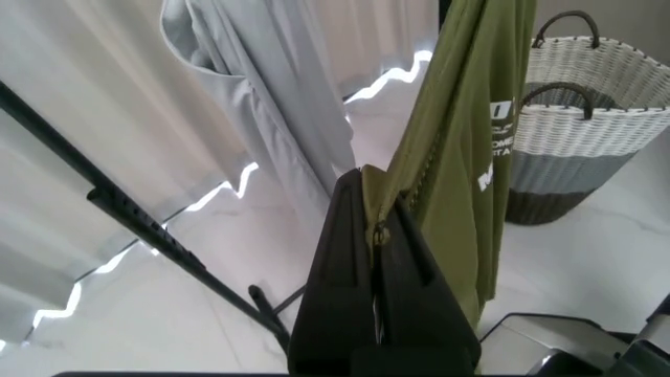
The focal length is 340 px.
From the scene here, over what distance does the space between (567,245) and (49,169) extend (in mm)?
1608

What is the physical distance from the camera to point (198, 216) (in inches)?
56.73

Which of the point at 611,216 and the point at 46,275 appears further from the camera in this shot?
the point at 46,275

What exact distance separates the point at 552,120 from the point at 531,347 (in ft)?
1.610

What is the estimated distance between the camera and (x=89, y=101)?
1025 millimetres

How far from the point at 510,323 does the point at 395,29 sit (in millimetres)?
1356

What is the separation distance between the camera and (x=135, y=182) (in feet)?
4.144

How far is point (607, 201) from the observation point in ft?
3.549

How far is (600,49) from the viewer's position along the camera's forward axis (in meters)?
0.887

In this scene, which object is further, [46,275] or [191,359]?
[46,275]

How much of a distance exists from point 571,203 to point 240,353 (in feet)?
3.532

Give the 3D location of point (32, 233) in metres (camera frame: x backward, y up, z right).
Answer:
(-1.154, -0.149, -1.019)

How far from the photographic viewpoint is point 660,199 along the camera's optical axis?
105.2cm

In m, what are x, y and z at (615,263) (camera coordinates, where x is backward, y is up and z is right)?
(-0.960, -0.211, 0.808)

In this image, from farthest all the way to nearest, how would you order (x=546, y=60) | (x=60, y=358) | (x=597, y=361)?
(x=60, y=358), (x=546, y=60), (x=597, y=361)

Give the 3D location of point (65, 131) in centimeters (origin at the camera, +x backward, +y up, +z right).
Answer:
(-103.2, 17.8, -81.2)

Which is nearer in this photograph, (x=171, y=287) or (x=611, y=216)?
(x=611, y=216)

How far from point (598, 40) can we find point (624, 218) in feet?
1.792

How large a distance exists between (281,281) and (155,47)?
848mm

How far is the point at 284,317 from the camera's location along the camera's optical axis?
1083 mm

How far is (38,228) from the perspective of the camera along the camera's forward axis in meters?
1.156

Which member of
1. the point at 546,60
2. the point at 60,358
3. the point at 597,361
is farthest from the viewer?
the point at 60,358

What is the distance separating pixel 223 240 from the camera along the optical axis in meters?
1.335
